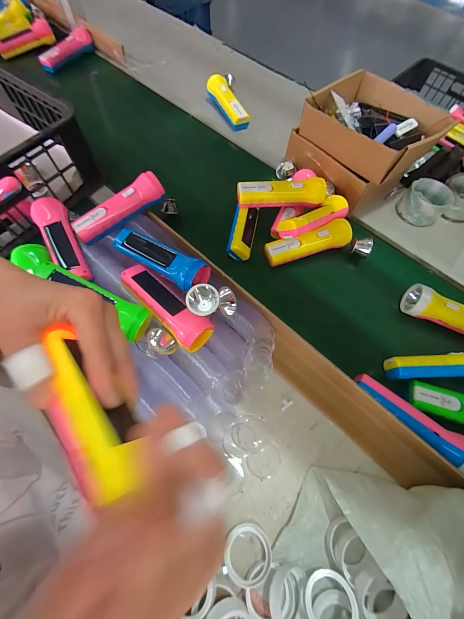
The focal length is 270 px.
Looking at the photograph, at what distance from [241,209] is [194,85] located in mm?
493

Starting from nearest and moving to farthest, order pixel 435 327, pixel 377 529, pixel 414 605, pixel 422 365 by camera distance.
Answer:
pixel 414 605, pixel 377 529, pixel 422 365, pixel 435 327

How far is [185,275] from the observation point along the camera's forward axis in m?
0.38

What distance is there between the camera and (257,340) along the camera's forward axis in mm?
396

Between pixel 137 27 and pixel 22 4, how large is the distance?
339mm

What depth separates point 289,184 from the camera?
1.563ft

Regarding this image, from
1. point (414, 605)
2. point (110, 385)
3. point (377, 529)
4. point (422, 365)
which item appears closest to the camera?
point (110, 385)

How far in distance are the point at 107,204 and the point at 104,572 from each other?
0.45 meters

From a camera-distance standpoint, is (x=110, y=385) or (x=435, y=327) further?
(x=435, y=327)

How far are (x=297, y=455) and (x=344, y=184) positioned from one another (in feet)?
1.62

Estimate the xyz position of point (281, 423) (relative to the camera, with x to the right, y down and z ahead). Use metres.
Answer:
(0.069, 0.161, 0.380)

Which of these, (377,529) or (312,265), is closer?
(377,529)

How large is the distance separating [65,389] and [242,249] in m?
0.36

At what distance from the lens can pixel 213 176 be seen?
2.029ft

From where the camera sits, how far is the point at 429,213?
1.731 feet

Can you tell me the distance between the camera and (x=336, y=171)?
526 millimetres

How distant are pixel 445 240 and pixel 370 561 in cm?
56.5

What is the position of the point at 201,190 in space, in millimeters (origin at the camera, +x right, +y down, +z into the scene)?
(-72, -277, 610)

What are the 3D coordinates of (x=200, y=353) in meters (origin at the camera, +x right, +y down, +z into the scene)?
(-0.047, 0.065, 0.396)

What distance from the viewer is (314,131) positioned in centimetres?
50.8

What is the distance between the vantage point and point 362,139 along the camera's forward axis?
0.45 m

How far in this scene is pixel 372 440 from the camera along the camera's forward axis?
370 mm

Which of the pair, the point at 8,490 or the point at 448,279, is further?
the point at 448,279
